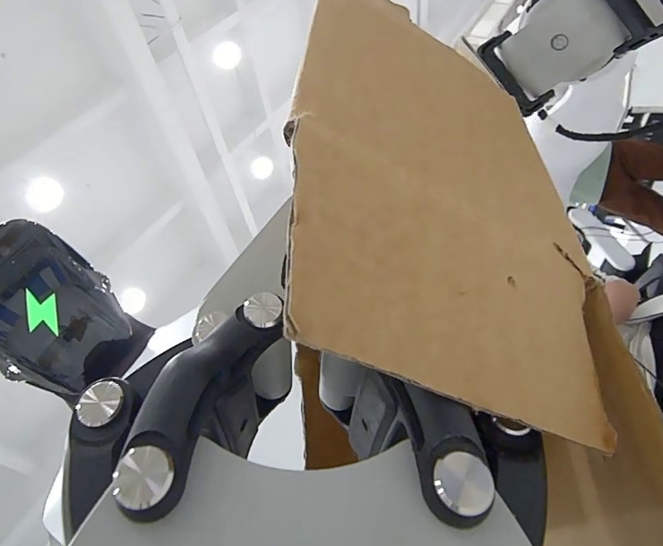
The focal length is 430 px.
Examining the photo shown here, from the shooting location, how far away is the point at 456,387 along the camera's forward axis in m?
0.07

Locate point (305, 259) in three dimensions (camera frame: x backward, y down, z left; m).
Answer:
(-0.065, -0.002, 0.005)

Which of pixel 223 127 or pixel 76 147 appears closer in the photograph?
pixel 76 147

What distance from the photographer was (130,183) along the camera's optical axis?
364.3cm

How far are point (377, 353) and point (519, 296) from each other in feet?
0.12

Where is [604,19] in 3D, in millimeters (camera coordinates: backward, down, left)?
(-190, -123, -135)

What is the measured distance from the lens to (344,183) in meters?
0.07

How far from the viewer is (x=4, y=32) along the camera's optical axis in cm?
253.6

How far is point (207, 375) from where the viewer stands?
7.9cm

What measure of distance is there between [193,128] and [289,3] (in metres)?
1.66

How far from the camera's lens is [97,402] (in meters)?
0.08

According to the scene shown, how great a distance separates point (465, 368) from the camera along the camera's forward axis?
0.236ft

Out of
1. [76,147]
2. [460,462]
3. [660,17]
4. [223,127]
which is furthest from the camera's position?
[223,127]

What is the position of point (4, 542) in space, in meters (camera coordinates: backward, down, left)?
(-4.324, 2.568, 3.110)

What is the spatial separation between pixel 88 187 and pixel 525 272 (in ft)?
13.10

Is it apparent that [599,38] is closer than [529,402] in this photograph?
No

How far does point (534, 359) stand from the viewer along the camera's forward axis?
80mm

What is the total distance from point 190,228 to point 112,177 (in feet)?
2.88

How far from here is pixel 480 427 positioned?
0.07 metres

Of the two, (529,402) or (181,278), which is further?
(181,278)

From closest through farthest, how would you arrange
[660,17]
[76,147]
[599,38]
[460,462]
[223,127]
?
[460,462], [660,17], [599,38], [76,147], [223,127]

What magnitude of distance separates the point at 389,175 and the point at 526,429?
0.05 m

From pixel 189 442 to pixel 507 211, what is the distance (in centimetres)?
7.7
